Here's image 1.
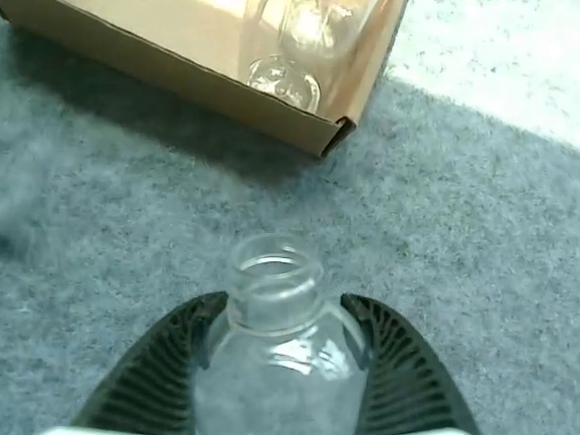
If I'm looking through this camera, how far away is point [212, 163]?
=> 20.1 centimetres.
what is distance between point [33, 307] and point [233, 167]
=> 9.5 centimetres.
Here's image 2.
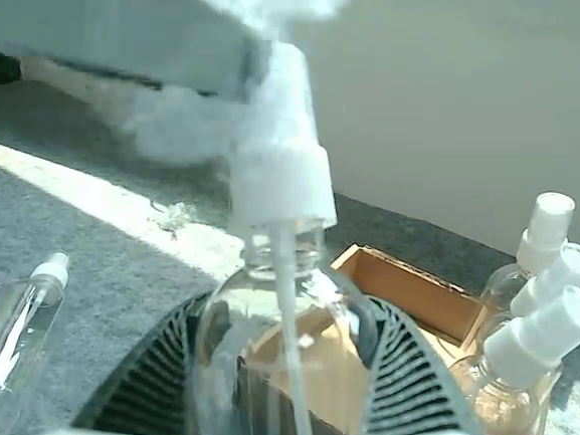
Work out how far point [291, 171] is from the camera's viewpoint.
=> 9.3 centimetres.
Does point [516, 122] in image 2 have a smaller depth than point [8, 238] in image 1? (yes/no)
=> No.
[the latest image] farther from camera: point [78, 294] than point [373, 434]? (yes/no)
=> Yes.
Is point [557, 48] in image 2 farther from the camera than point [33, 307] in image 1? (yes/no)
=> Yes.
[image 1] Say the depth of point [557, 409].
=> 20.1 centimetres.
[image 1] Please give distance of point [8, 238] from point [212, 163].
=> 8.4 centimetres.
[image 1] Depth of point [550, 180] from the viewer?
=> 23.1 centimetres.
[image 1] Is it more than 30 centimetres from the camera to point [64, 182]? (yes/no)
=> No.
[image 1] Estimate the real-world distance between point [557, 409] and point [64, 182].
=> 23.5 centimetres.
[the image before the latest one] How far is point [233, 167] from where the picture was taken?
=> 20.2 centimetres.
